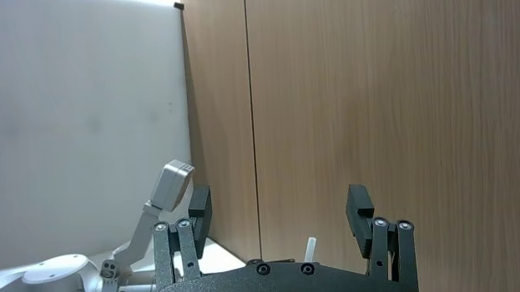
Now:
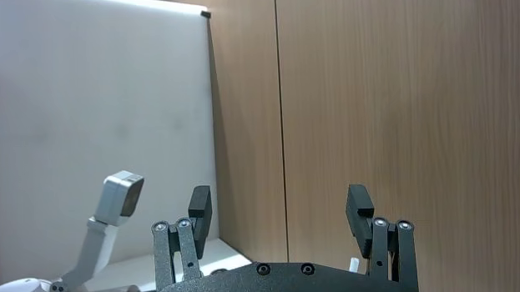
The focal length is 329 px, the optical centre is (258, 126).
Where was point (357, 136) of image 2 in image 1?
[321, 123]
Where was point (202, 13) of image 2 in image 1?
[175, 5]
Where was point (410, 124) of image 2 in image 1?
[368, 110]
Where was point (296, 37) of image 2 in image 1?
[264, 27]
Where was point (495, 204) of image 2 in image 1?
[442, 184]
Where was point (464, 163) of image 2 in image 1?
[415, 146]
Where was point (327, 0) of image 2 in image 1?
out of view
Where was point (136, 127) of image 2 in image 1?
[109, 119]
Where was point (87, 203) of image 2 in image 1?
[59, 196]
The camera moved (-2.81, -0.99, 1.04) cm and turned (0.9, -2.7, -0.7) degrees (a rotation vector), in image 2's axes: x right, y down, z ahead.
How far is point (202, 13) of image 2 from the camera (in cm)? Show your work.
Same point in image 1: (175, 5)
Lens distortion: small
Without the rotation = (175, 5) rotated by (-0.9, 2.7, 0.7) degrees = (193, 11)
Parallax in x = 193 − 202 = -9 px, too small to triangulate
Depth by eye ≈ 91.5 cm
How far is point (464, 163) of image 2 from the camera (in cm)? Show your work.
Same point in image 1: (415, 146)
Lens distortion: small
Without the rotation = (415, 146) rotated by (-0.9, 2.7, 0.7) degrees = (434, 154)
Parallax in x = 434 − 464 = -30 px
Pixels from centre = 434 − 258 = 176 px
Depth = (focal length × move right − pixels from centre × move ahead) / parallax = (329 × (-2.81) − 176 × 1.04) / (-30) = (-924.49 − 183.04) / (-30) = -1107.53 / (-30) = 36.9 cm
